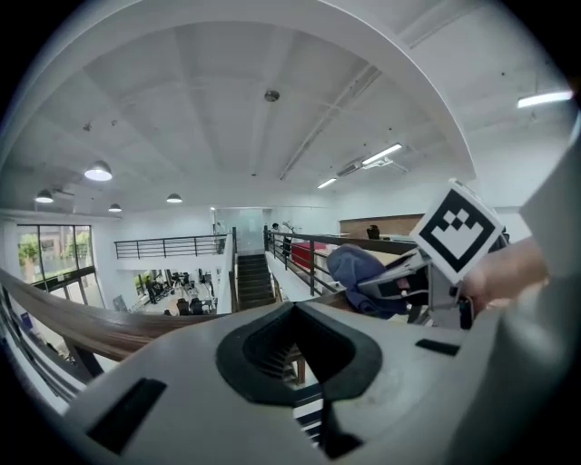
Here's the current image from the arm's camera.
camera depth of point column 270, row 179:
5.96 metres.
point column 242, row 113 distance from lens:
2.29 metres.
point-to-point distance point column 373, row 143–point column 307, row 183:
3.73 metres.
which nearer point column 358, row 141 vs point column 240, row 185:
Point column 358, row 141.
